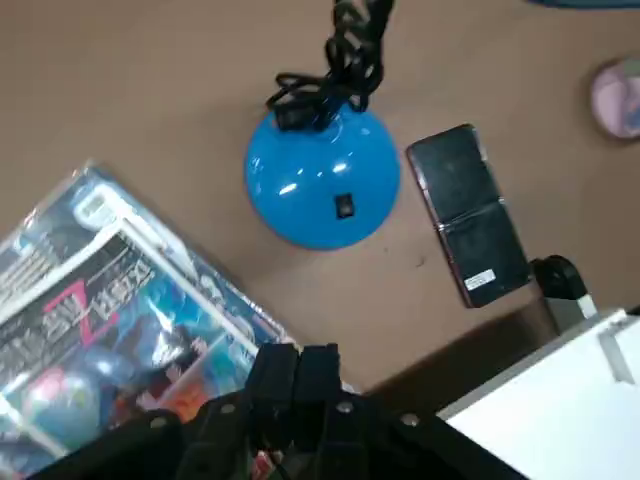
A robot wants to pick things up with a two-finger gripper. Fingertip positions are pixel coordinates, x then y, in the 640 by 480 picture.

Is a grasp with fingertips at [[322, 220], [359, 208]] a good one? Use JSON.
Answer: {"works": true}

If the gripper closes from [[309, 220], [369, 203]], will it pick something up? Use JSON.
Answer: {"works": true}

